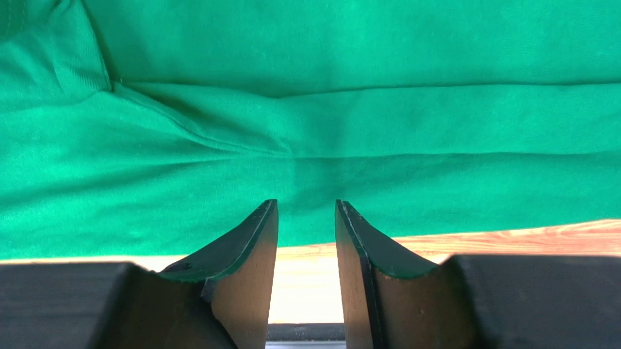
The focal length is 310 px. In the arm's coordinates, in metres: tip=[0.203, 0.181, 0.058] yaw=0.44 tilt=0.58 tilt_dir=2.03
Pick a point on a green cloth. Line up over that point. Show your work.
Green cloth: pixel (328, 131)
Spot straight below the gripper: (307, 183)
Gap right in the image ≈ 0.013 m
Gap up in the image ≈ 0.032 m
Image right, in the arm's axes = (cos(yaw), sin(yaw)) = (cos(0.44), sin(0.44)) = (0.905, 0.426)
Image up, in the arm's axes = (-sin(yaw), cos(yaw)) = (-0.426, 0.905)
Move = gap right × image right + gap up × image up = 0.013 × (0.905, 0.426) + 0.032 × (-0.426, 0.905) = (-0.002, 0.034) m
New position = tip + move = (0.203, 0.181) + (-0.002, 0.034) = (0.201, 0.215) m
Length of the move = √((-0.002)² + 0.034²) = 0.034 m
Lined up before the move (within 0.02 m)? 0.034 ≥ 0.02, so no
